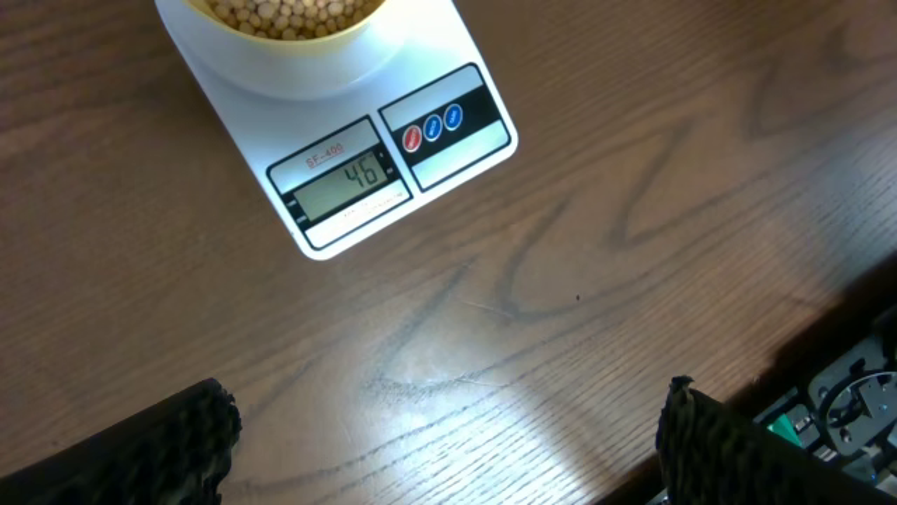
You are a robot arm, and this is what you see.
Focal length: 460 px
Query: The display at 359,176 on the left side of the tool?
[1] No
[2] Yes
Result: [2] Yes
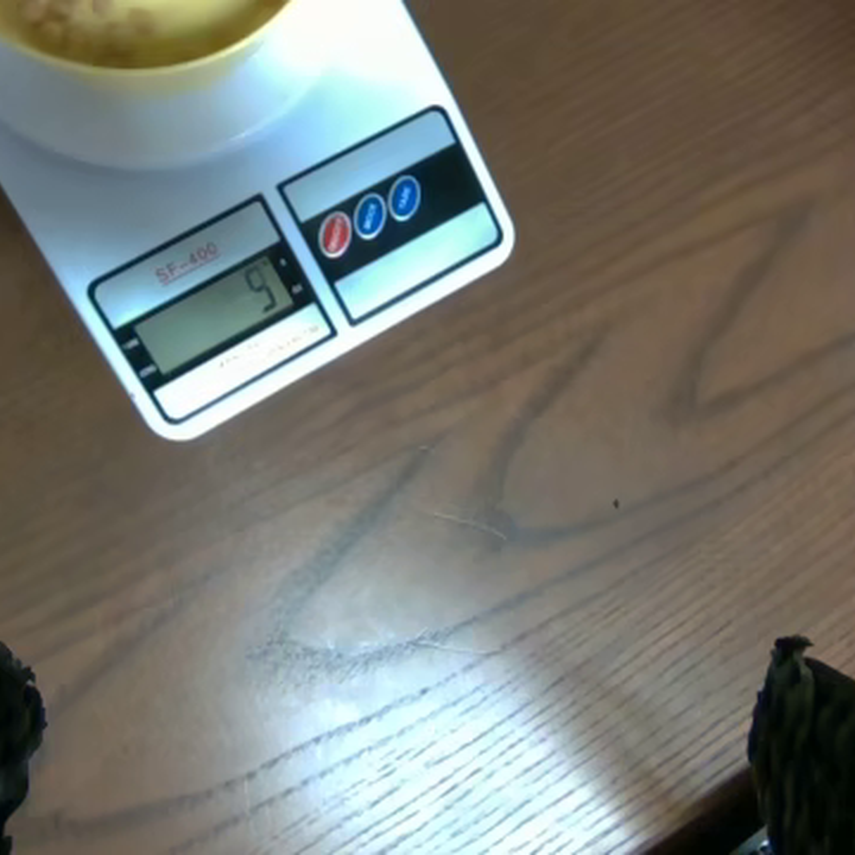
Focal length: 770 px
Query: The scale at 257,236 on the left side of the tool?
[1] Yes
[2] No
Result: [1] Yes
